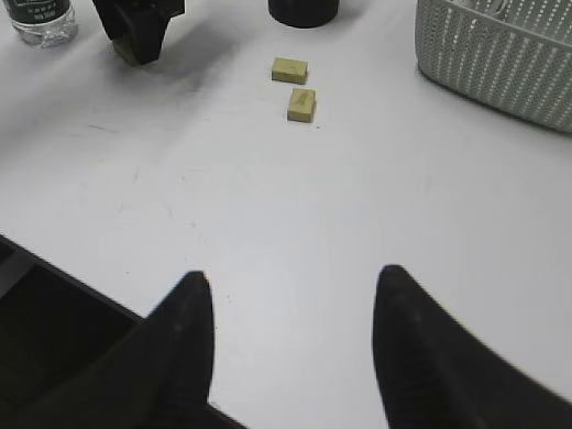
### The spot at pixel x=231, y=33 is how far from the camera, in centimetres? Round it. Format: JSON
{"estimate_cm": 55}

### In three-dimensional space, how far apart are the spot at pixel x=201, y=373 and the spot at pixel x=168, y=102, in centimetres? Round it. Format: JSON
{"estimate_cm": 41}

### Distance of the spot at pixel x=171, y=354 relative to the spot at pixel x=105, y=228, in centimetres? Round it. Format: JSON
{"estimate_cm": 34}

### How much farther from the camera is the spot at pixel x=201, y=373 than the spot at pixel x=171, y=354, in centimetres? Round it. Format: JSON
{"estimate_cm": 2}

### Is the spot at pixel x=168, y=102 further away from the camera than the spot at pixel x=105, y=228? Format: JSON
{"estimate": true}

### From the camera's point of view, is the spot at pixel x=275, y=305 more than 80 centimetres away? Format: JSON
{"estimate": false}

